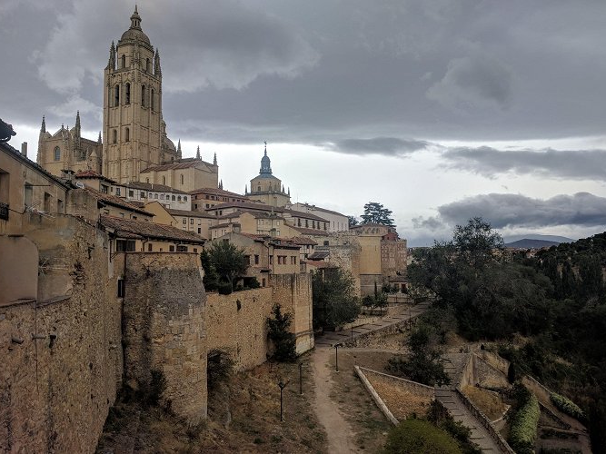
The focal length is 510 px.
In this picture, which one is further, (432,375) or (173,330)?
(432,375)

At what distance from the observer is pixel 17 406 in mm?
8099

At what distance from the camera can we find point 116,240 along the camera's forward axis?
19.8 m

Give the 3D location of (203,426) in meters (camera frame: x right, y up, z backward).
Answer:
(-3.61, -7.27, -18.58)

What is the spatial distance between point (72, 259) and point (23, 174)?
3765 millimetres

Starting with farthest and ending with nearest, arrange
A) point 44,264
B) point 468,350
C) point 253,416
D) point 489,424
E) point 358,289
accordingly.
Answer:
point 358,289 > point 468,350 > point 489,424 > point 253,416 > point 44,264

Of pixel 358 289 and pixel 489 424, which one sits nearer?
pixel 489 424

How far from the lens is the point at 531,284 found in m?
51.7

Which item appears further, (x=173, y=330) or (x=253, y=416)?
(x=253, y=416)

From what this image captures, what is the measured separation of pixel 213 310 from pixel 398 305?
34.4 m

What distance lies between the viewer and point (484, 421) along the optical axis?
90.2 ft

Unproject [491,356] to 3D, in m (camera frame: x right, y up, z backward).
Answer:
(16.30, -11.23, -43.93)

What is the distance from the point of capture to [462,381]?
116 feet

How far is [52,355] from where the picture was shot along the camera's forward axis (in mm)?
9900

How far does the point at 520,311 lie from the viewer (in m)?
51.6

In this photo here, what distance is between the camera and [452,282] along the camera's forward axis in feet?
171

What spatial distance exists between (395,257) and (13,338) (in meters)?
63.9

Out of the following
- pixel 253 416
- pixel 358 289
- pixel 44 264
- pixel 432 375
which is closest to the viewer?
pixel 44 264

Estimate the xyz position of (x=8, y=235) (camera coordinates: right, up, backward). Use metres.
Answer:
(-6.18, -0.18, -10.74)

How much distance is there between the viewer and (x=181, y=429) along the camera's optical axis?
17.4 metres

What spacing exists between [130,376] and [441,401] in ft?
62.4

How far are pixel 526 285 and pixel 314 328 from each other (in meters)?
22.3

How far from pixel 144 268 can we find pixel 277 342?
53.4 feet
